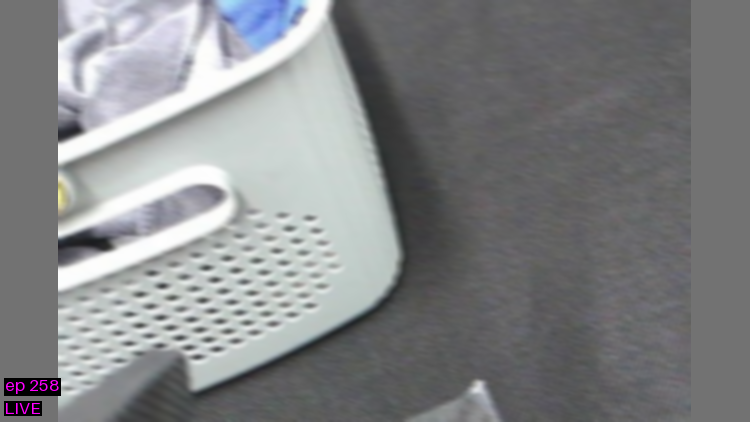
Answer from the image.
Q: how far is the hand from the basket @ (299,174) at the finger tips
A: approximately 0.235 m
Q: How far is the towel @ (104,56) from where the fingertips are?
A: approximately 0.395 m
